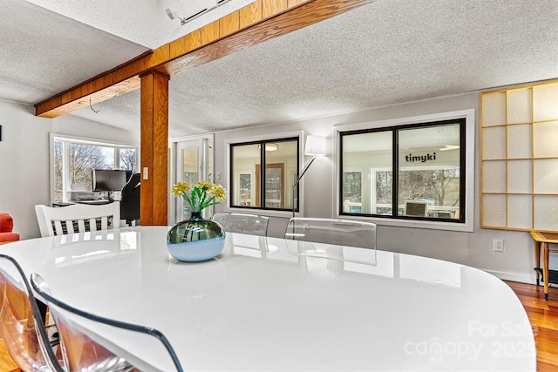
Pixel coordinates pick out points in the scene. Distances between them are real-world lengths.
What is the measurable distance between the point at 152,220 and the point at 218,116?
8.09ft

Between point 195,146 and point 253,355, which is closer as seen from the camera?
point 253,355

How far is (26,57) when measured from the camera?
314 cm

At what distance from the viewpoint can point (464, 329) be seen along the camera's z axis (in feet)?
2.00

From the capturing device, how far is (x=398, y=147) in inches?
152

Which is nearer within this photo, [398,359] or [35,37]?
[398,359]

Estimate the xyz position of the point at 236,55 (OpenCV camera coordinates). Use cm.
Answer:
(-41, -127, 296)

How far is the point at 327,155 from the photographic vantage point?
14.5ft

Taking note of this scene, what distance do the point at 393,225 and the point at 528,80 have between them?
1999 mm

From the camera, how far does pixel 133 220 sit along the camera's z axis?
5250mm

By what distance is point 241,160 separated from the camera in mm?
5539

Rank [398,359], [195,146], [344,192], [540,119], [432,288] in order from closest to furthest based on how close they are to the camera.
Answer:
[398,359], [432,288], [540,119], [344,192], [195,146]

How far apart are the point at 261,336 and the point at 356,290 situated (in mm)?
352

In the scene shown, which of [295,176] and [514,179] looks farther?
[295,176]

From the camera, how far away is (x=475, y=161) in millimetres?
3287

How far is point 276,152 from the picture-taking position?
5.08m

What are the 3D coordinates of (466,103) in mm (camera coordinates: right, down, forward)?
(2052, -905, 3340)

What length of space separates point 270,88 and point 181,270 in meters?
2.96

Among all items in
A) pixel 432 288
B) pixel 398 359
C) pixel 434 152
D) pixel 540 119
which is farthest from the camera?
pixel 434 152

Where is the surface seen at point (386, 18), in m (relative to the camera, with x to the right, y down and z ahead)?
(0.79, -1.22, 2.24)

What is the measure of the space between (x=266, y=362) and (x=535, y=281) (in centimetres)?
363

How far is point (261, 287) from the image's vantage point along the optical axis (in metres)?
0.87

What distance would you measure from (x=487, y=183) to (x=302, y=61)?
231 centimetres
